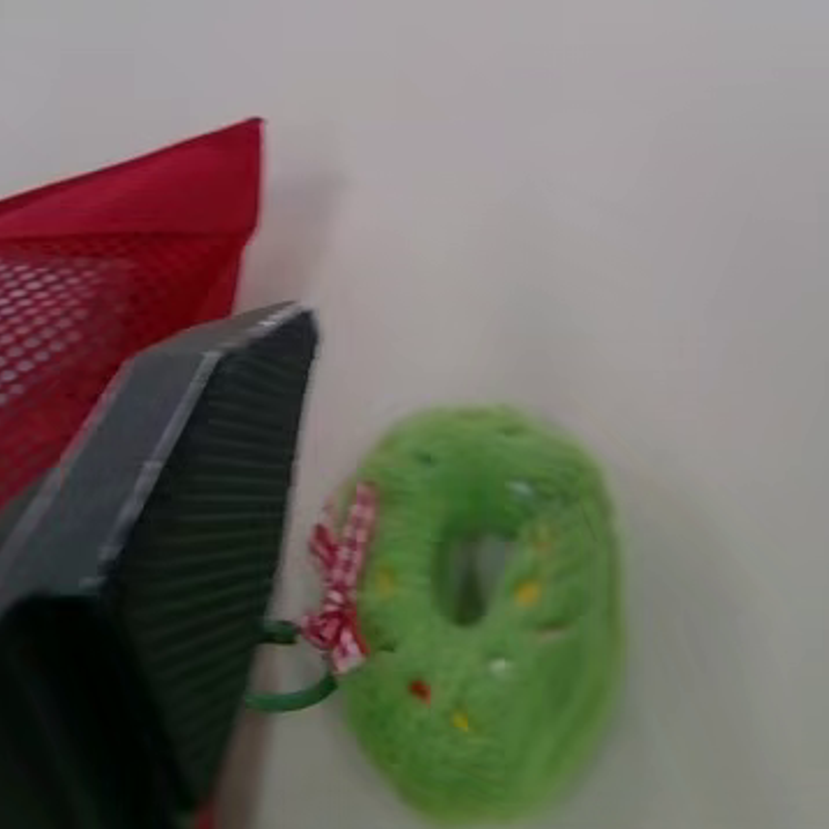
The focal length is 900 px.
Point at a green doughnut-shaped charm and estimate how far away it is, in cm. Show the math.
Location: (482, 693)
Edges: (356, 617), (618, 613)
Apparent size = √((618 − 356)² + (617 − 613)²) = 262 px
True size ≈ 4.5 cm
Depth = focal length × true size / apparent size = 900 × 4.5 / 262 = 15.5 cm
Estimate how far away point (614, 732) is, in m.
0.151
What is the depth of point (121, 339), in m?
0.210
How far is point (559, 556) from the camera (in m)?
0.156
